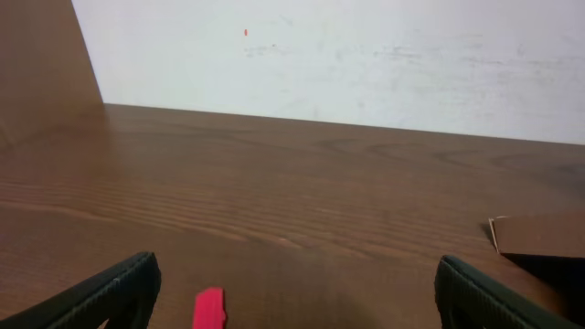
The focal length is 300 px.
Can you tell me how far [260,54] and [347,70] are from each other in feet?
0.560

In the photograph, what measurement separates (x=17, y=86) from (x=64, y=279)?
420 millimetres

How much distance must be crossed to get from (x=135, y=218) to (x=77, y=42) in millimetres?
485

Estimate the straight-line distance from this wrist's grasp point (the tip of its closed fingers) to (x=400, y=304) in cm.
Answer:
22.1

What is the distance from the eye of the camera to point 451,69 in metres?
0.522

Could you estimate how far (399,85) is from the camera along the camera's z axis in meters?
0.550

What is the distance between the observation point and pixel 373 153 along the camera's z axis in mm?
508

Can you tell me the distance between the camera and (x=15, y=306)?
259 mm

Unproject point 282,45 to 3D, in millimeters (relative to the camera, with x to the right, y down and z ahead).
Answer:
(-23, -224, 553)

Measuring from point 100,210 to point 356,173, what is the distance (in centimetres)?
35.2

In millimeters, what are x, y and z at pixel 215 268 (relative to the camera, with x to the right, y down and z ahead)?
(-81, 104, 299)

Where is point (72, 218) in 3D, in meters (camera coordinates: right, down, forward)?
(-0.269, 0.065, 0.355)

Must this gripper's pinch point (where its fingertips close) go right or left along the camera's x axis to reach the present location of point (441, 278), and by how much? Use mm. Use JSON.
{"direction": "right", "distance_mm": 47}

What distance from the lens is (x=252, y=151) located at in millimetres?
509

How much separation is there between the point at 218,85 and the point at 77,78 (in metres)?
0.300

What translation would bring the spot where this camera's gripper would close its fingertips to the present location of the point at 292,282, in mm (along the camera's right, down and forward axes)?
(-1, 80, 192)

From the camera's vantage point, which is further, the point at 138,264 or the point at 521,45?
the point at 521,45

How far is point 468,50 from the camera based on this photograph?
502 mm

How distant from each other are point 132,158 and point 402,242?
0.424m

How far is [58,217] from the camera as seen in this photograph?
0.356m

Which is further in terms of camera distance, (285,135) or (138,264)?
(285,135)

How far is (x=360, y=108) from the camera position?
586 mm

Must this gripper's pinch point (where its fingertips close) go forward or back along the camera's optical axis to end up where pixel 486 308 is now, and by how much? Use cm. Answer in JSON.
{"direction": "back", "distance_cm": 2.5}

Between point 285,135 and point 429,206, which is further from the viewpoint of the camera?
point 285,135

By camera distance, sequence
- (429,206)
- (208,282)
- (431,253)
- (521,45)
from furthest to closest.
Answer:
(521,45)
(429,206)
(431,253)
(208,282)

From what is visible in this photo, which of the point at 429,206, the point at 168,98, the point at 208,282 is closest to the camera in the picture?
the point at 208,282

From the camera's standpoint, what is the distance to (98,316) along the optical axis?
6.8 centimetres
